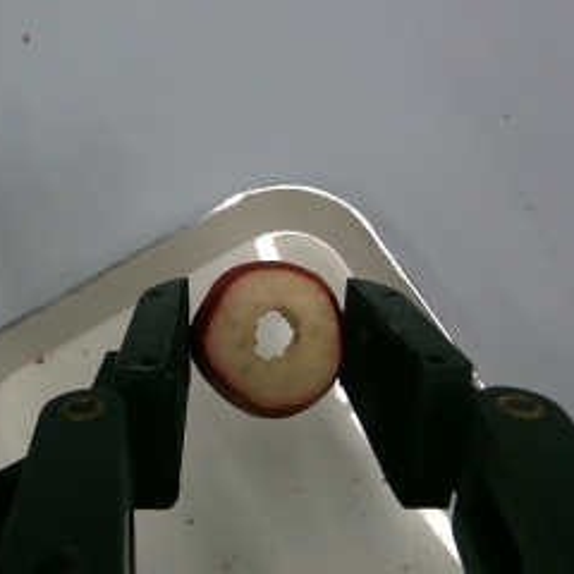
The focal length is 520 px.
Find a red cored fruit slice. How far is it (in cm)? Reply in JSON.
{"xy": [269, 297], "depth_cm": 8.3}
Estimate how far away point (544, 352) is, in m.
0.153
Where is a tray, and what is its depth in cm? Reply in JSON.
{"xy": [288, 508], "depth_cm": 14.9}
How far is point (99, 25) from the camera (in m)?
0.212
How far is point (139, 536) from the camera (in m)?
0.152
